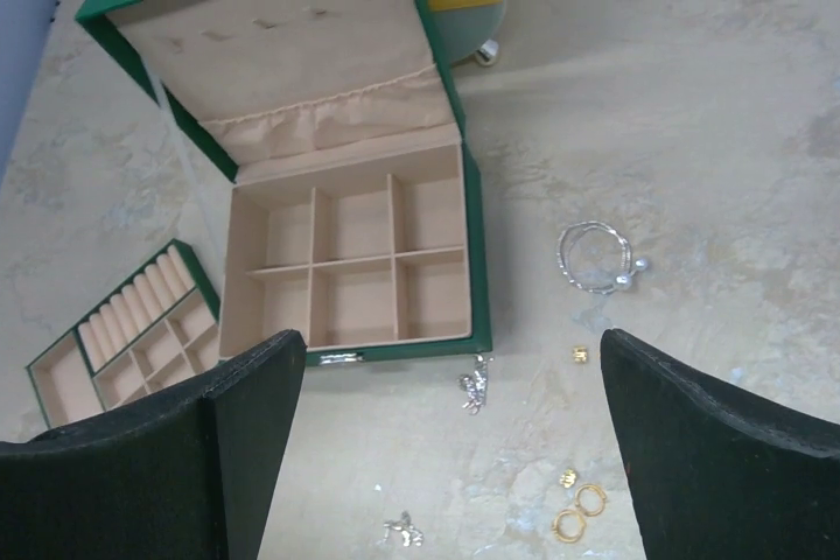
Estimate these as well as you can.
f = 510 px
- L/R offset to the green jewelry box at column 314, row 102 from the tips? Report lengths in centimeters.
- Left 11 cm.
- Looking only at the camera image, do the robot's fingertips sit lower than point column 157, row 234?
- Yes.
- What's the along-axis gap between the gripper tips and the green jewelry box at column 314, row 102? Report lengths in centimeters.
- 29 cm.
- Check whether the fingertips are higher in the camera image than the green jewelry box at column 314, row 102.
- No.
